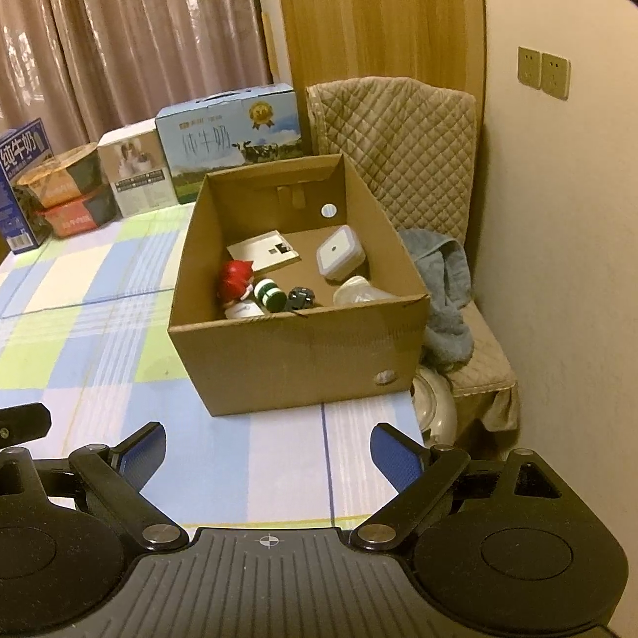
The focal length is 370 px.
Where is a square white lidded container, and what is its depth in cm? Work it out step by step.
Pixel: (339, 252)
Edge pixels: (320, 274), (357, 237)
Apparent span = sqrt((357 - 320)^2 + (274 - 237)^2) = 52 px
Real span: about 6.9 cm
Depth = focal length * real span / apparent span = 370 * 6.9 / 52 = 49.1 cm
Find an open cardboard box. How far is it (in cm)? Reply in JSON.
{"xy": [298, 358], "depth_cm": 31.0}
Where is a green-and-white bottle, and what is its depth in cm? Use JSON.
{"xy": [269, 293], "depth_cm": 44.8}
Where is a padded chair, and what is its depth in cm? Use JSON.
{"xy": [407, 146], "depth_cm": 73.3}
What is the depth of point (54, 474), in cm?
7.7
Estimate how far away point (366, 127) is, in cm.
70.8
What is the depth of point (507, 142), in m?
0.653
